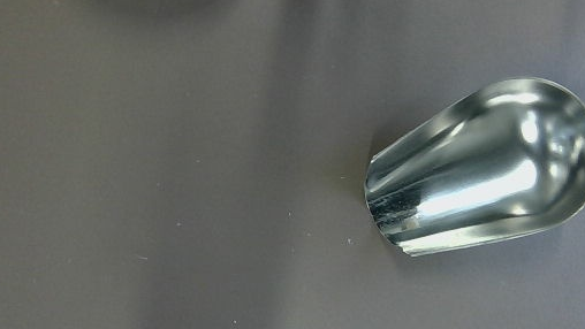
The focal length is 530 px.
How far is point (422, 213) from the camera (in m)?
0.343
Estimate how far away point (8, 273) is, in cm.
35.2
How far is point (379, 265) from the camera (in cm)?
35.7
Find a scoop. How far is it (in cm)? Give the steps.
Position in the image: (485, 178)
Endpoints: (522, 79), (563, 221)
Apparent size = √((563 - 522)² + (221 - 79)²) = 148 px
Real size ≈ 9.1 cm
Depth = focal length · real size / apparent size = 530 · 9.1 / 148 = 32.6 cm
